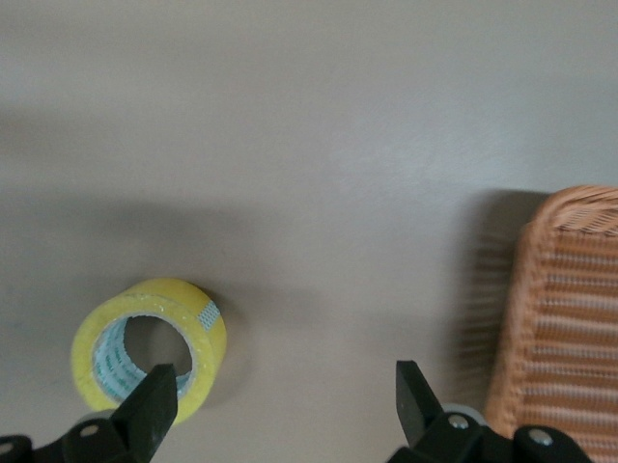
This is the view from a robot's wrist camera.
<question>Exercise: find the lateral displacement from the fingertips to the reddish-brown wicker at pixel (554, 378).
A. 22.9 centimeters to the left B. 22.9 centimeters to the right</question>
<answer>B</answer>
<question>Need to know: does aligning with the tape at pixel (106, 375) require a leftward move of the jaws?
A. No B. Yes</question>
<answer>B</answer>
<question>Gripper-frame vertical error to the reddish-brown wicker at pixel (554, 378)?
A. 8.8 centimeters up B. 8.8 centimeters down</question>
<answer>B</answer>
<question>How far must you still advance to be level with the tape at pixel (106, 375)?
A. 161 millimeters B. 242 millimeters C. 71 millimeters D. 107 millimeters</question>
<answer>D</answer>
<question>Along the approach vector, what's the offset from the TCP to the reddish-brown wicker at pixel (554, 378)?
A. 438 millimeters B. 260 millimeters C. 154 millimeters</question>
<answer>C</answer>
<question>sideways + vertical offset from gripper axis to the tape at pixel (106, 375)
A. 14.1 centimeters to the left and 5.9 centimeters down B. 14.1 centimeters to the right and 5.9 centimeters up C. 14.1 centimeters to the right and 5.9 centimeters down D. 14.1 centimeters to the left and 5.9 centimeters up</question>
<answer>A</answer>
